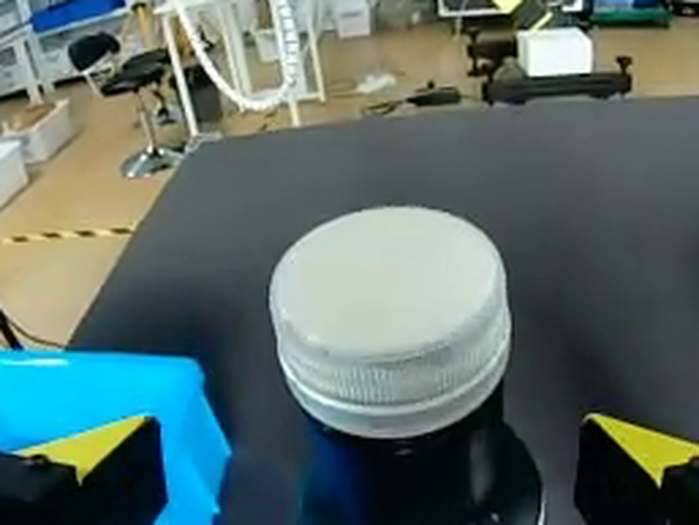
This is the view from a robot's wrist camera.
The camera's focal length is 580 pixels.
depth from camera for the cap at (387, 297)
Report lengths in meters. 0.087 m, roughly.
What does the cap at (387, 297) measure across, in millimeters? Maybe 35 mm.
